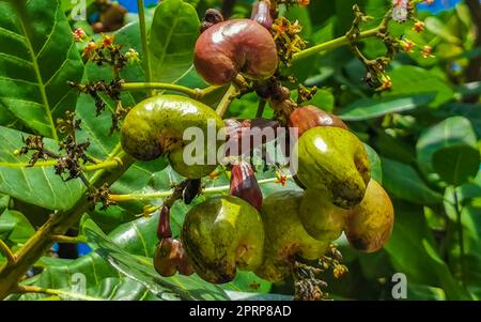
<question>Find the real distance, not the image one, between the kidney-shaped nut at <235, 51> and the green leaf at <148, 270>. (Unit: m) Answer in JSON.</question>
<answer>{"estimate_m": 0.119}</answer>
<question>How distant is the dried flower panicle at <288, 39> from the point at <105, 51>, in m? Answer in JSON.</question>
<answer>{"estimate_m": 0.091}</answer>
<question>I'd like the distance from the camera to the green leaf at <148, 270>. (Unit: m) Answer in JSON.</question>
<answer>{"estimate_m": 0.585}</answer>
<question>Of the kidney-shaped nut at <235, 51> and the point at <9, 92>, which has the smaller depth? Answer in JSON.</question>
<answer>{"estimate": "kidney-shaped nut at <235, 51>"}</answer>
<question>What's the z-distance of the dried flower panicle at <288, 39> from the camera, in m? Answer in JSON.</question>
<answer>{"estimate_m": 0.535}</answer>
